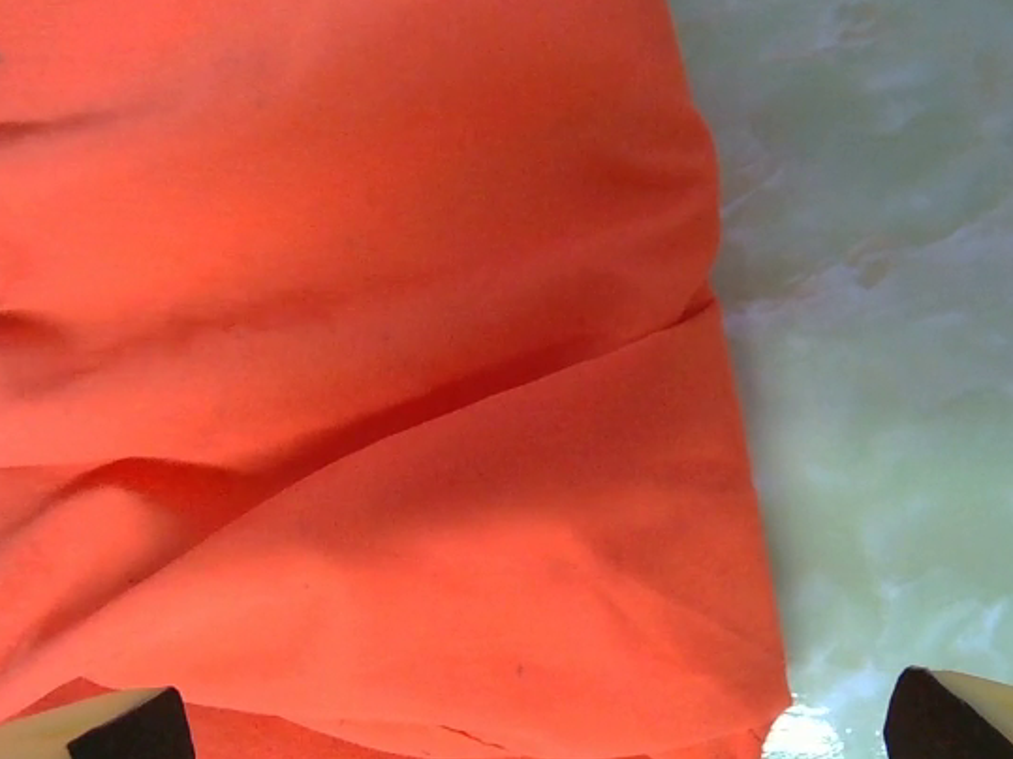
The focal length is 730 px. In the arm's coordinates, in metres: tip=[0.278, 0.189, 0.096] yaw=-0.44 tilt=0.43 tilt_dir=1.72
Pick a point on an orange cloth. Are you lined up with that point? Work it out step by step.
Orange cloth: pixel (329, 427)
Going straight down, the gripper lands at: (600, 598)
Gap right in the picture ~ -0.061 m
Gap up in the picture ~ 0.032 m
Picture right, in the arm's axes = (cos(yaw), sin(yaw)) = (cos(-0.44), sin(-0.44)) = (0.905, -0.426)
Picture up, in the arm's axes = (-sin(yaw), cos(yaw)) = (0.426, 0.905)
Move = gap right * picture right + gap up * picture up = -0.061 * (0.905, -0.426) + 0.032 * (0.426, 0.905) = (-0.042, 0.055) m
New position = tip + move = (0.278, 0.189) + (-0.042, 0.055) = (0.236, 0.244) m
Length of the move = sqrt((-0.042)**2 + 0.055**2) = 0.069 m
Lined up (within 0.02 m)? 0.069 >= 0.02, so no
